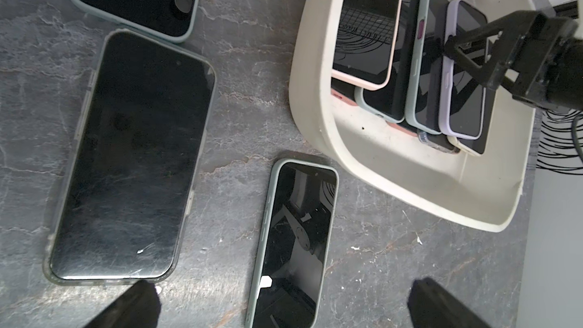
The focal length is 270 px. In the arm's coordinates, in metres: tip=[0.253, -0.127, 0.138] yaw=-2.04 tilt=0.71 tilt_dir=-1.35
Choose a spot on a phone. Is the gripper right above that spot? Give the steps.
Phone: at (286, 284)
Spot straight below the gripper: (190, 204)
Error right in the image ≈ 0.085 m
Error up in the image ≈ -0.083 m
Image right, in the arm's axes = (cos(yaw), sin(yaw)) = (cos(-2.04), sin(-2.04)) = (-0.452, -0.892)
Image up, in the arm's axes = (-sin(yaw), cos(yaw)) = (0.892, -0.452)
Move = error right × image right + error up × image up = 0.085 × (-0.452, -0.892) + (-0.083) × (0.892, -0.452) = (-0.112, -0.038) m
Target = tip + move = (0.253, -0.127) + (-0.112, -0.038) = (0.141, -0.165) m
Distance to move = √((-0.112)² + (-0.038)²) = 0.118 m
Lined up (within 0.02 m)? 0.118 ≥ 0.02, so no
